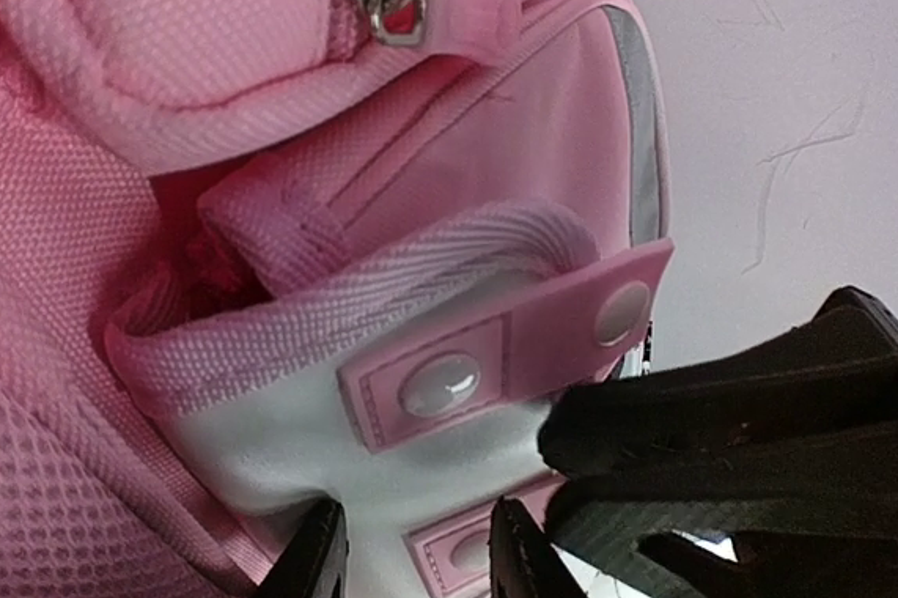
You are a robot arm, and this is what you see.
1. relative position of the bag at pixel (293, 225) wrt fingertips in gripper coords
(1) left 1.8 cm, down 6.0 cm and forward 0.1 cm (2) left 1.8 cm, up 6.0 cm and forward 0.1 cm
2
